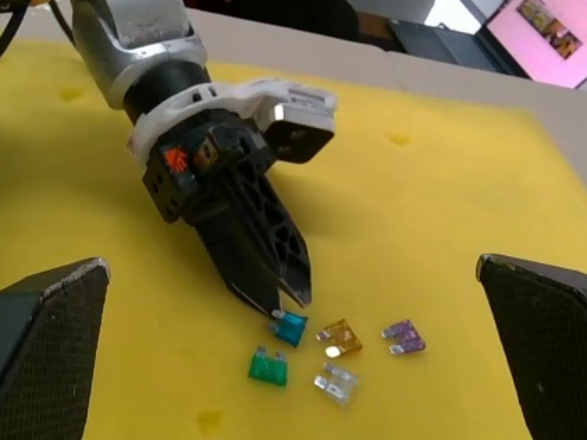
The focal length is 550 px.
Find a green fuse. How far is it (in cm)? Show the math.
Position in the image: (266, 369)
Opposite edges: (252, 361), (287, 370)
Apparent span = √((287 − 252)² + (370 − 361)²) = 36 px
Real span ≈ 1.7 cm
Distance = focal length × real span ÷ apparent span = 550 × 1.7 ÷ 36 = 26.0 cm
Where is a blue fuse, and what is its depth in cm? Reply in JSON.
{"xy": [288, 325], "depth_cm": 26.9}
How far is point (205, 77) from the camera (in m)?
0.287
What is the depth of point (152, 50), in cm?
27.7
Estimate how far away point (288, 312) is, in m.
0.276
